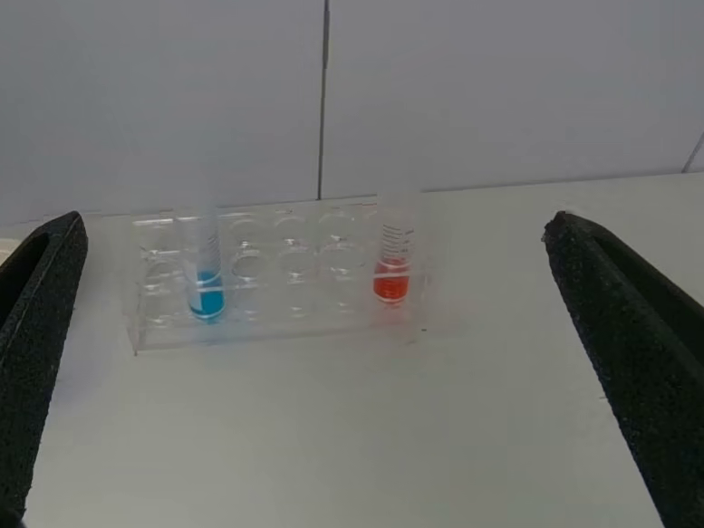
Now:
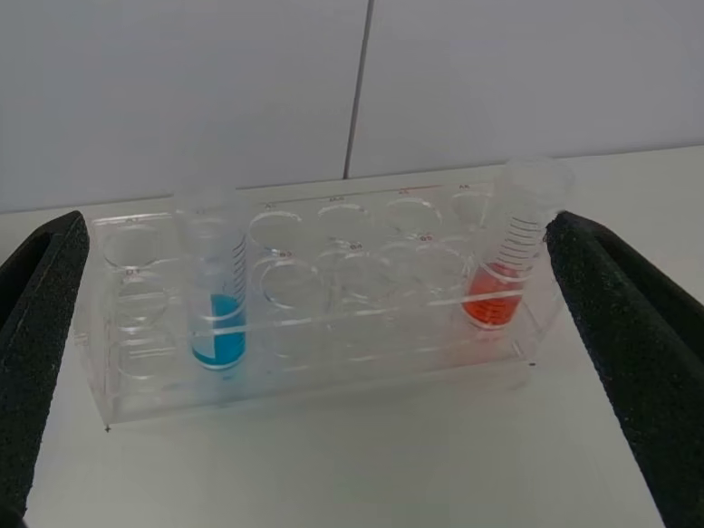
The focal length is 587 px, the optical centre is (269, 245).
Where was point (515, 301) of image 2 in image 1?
[402, 283]
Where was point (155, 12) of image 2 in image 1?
[176, 86]
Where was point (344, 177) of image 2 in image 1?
[317, 197]
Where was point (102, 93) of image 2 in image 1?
[142, 137]
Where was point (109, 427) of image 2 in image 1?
[136, 353]
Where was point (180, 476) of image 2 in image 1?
[177, 383]
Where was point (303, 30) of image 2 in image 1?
[276, 96]
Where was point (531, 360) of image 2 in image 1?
[426, 326]
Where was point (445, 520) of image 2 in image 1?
[341, 417]
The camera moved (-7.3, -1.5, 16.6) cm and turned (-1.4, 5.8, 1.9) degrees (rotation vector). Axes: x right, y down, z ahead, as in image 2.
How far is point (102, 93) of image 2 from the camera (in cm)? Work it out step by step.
In image 1: (142, 137)
Lens distortion: small
Corrected for the turn = (142, 137) rotated by (1.4, -5.8, -1.9) degrees = (73, 124)
Shift in y = 124 - 93 = 31 px
Pixels from centre = 124 - 245 = -121 px
Depth = (focal length * move down - pixels from centre * move ahead) / shift = (587 * (-1.5) - (-121) * 16.6) / 31 = (-880.5 - (-2008.6)) / 31 = 1128.1 / 31 = 36.4 cm
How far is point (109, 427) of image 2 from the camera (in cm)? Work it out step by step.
In image 1: (136, 353)
Lens distortion: small
Corrected for the turn = (136, 353) rotated by (1.4, -5.8, -1.9) degrees = (76, 347)
Shift in y = 347 - 427 = -80 px
Pixels from centre = 347 - 245 = 102 px
Depth = (focal length * move down - pixels from centre * move ahead) / shift = (587 * (-1.5) - 102 * 16.6) / (-80) = (-880.5 - 1693.2) / (-80) = -2573.7 / (-80) = 32.2 cm
